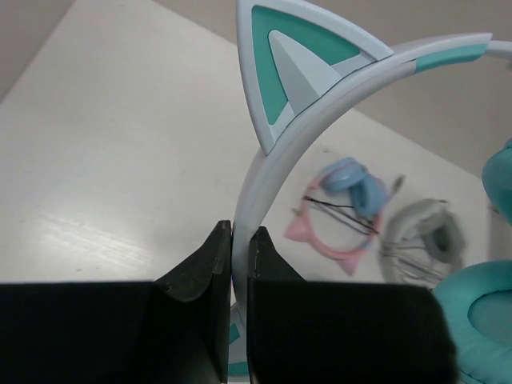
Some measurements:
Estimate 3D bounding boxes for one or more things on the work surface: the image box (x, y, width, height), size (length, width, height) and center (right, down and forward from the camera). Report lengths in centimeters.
1. pink blue cat-ear headphones: [285, 158, 104, 117]; [18.2, 17.8, 7.5]; [17.8, 4.6, 62.8] cm

